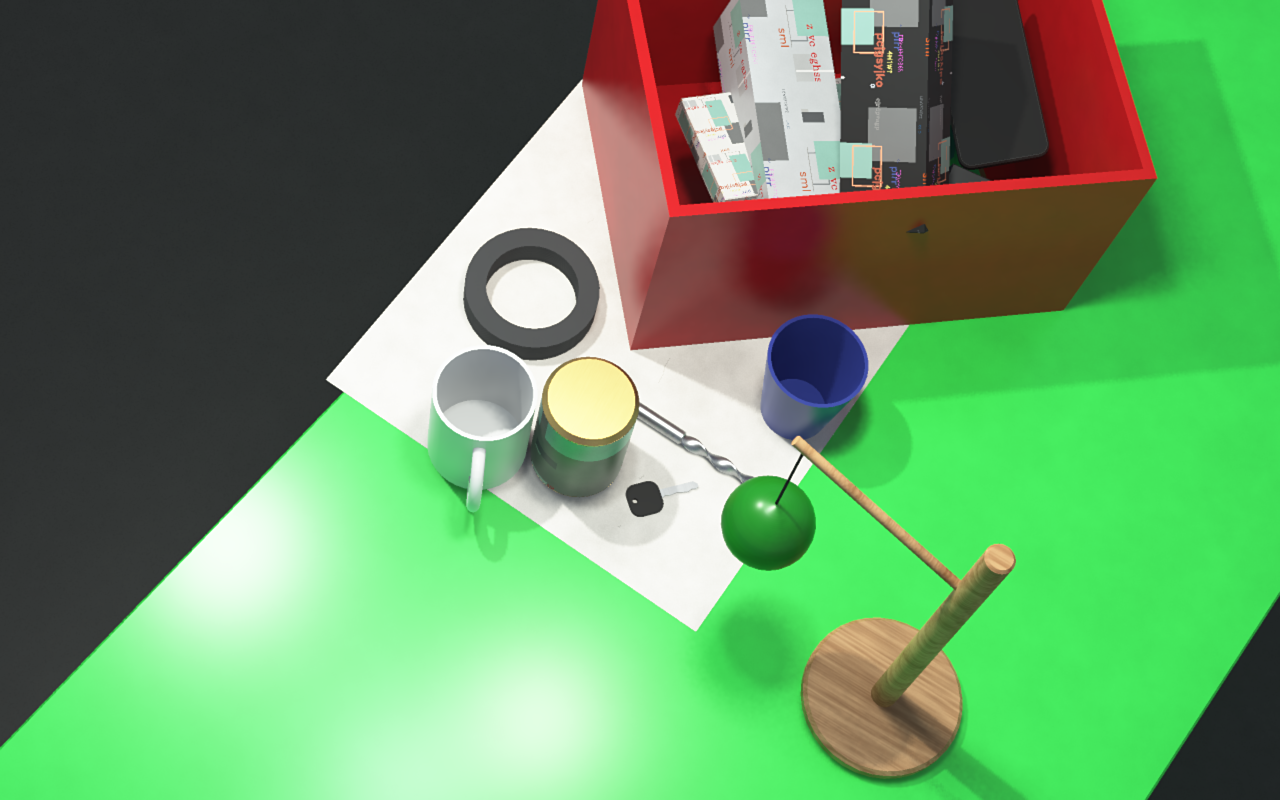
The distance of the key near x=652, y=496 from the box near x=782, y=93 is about 1.1 feet.
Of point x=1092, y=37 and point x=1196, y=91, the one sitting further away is point x=1196, y=91.
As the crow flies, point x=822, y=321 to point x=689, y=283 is 0.4 feet.
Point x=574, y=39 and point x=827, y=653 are 5.1 feet apart.
